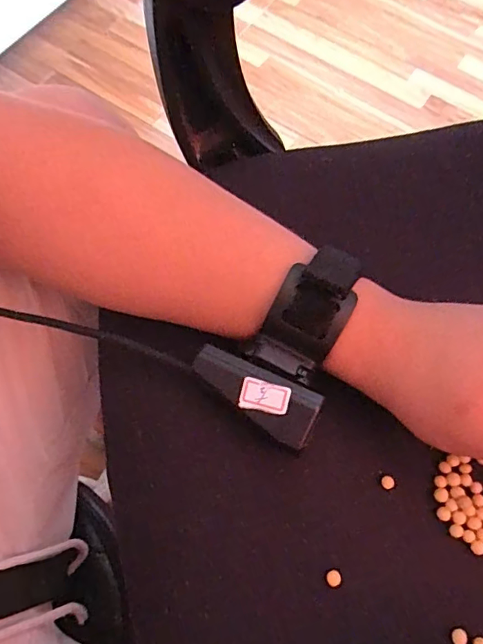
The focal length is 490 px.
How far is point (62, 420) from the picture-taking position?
1.265 feet

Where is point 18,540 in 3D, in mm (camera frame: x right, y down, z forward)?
(-159, 161, 353)

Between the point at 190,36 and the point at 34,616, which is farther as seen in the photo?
the point at 34,616

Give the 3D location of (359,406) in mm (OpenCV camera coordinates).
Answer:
(66, 48, 260)

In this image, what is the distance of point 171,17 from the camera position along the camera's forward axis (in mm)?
279

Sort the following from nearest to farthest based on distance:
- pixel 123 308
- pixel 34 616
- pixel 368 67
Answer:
1. pixel 123 308
2. pixel 34 616
3. pixel 368 67

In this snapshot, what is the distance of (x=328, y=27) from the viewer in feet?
3.763

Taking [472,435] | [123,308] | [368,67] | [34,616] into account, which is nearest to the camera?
[472,435]

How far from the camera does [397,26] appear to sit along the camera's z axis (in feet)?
3.808

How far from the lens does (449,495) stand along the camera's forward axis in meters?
0.246

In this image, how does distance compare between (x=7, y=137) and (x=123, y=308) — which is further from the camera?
(x=123, y=308)

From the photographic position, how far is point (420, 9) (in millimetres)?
1193

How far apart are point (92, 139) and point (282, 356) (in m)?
0.138

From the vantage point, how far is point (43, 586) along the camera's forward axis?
0.363 m

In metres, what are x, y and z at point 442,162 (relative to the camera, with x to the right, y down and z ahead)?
(0.159, -0.121, 0.382)

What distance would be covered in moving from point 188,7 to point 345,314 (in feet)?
0.605

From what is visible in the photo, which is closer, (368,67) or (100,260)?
(100,260)

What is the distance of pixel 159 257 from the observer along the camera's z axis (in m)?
0.241

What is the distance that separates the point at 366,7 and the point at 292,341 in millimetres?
1217

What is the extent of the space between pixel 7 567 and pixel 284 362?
10.11 inches

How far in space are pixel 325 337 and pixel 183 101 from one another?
0.634 feet

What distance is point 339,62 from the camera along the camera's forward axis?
110.7 cm

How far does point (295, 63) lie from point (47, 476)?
1.030 m
